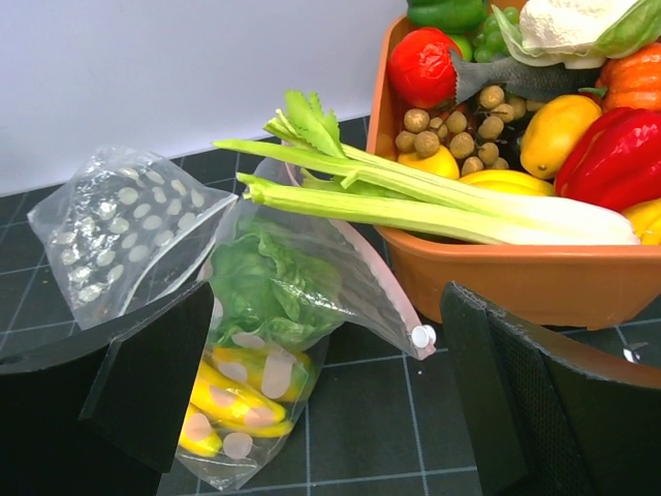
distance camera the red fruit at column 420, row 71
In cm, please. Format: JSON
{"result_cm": 40.9}
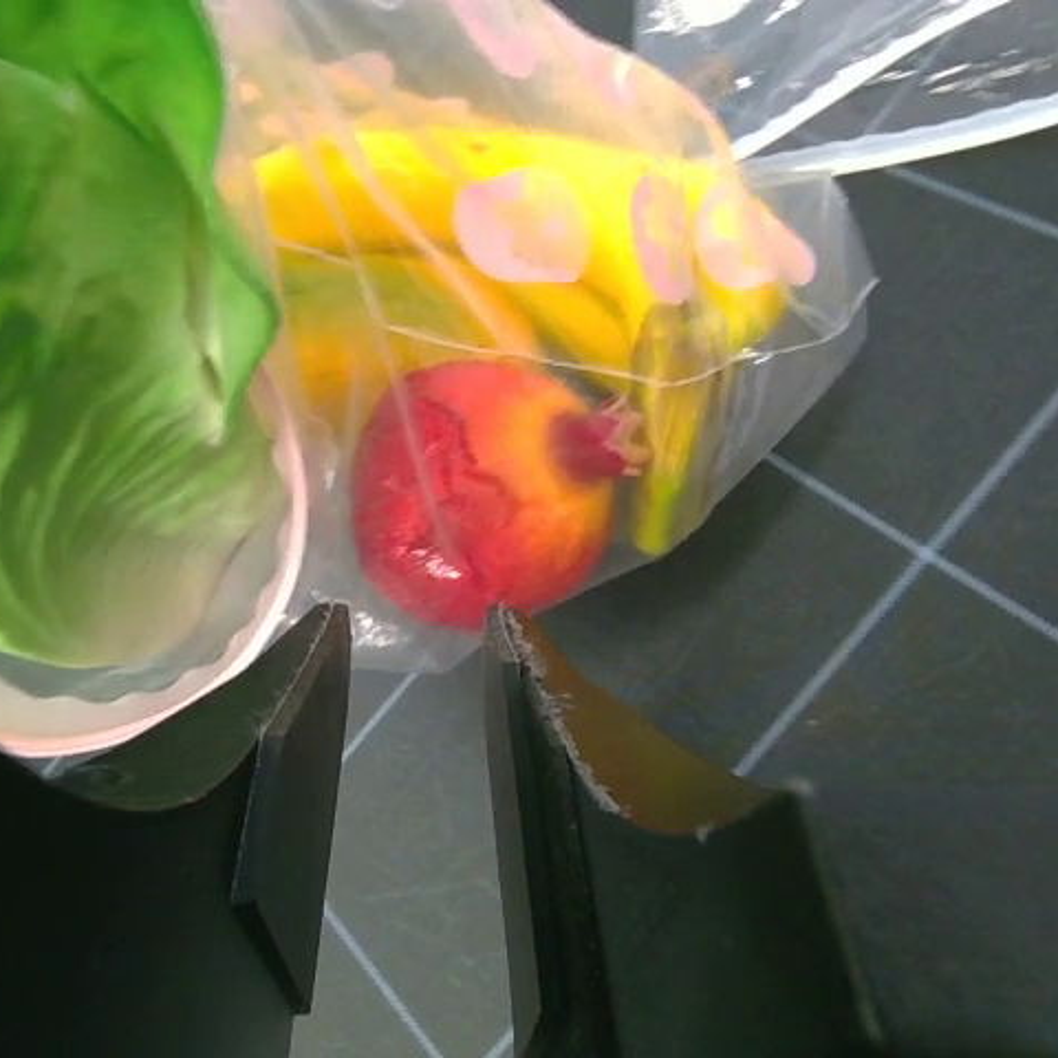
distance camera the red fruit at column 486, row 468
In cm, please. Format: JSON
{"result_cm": 18.2}
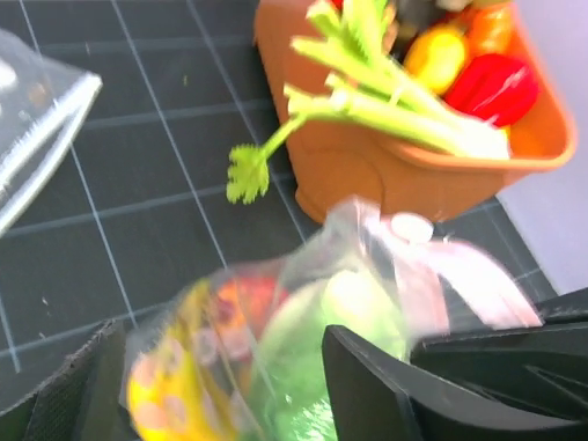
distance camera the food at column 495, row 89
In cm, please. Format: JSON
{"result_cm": 46.2}
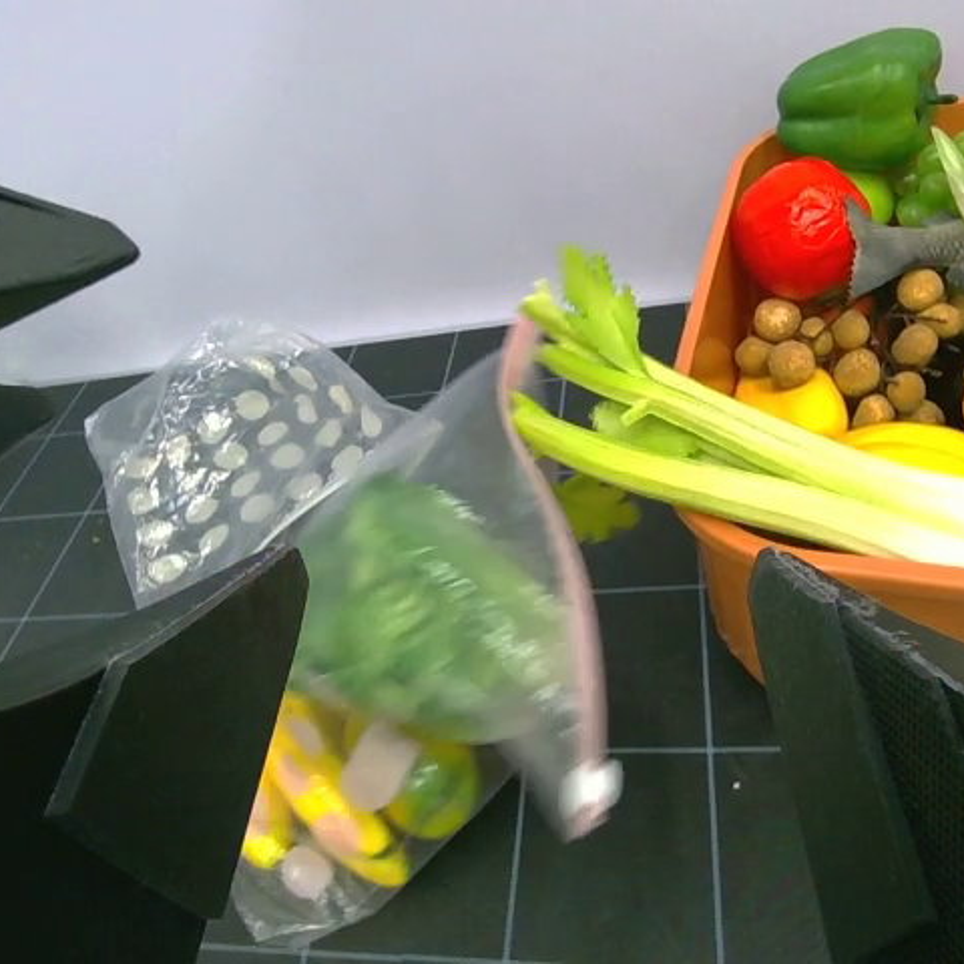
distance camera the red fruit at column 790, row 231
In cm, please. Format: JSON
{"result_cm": 44.0}
